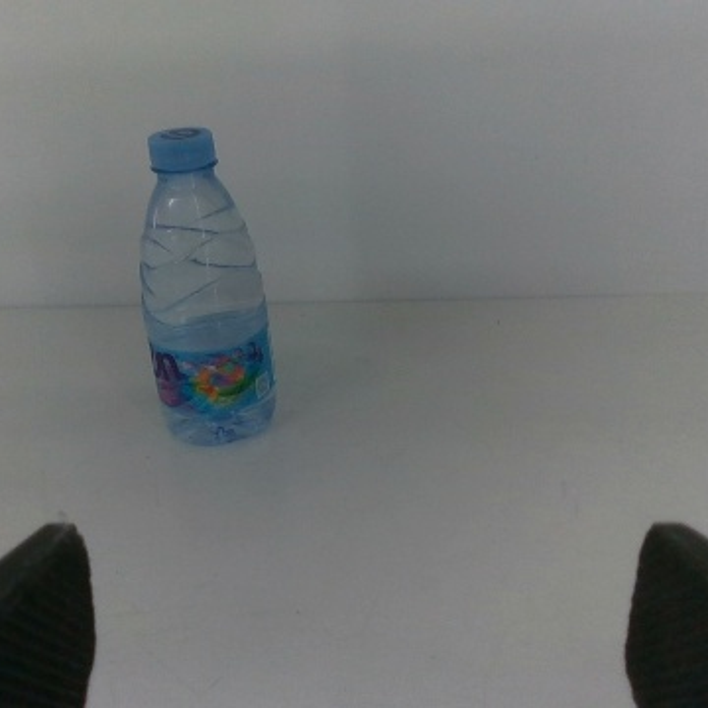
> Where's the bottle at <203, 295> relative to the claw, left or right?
left
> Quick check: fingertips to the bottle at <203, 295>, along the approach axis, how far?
about 33.0 cm
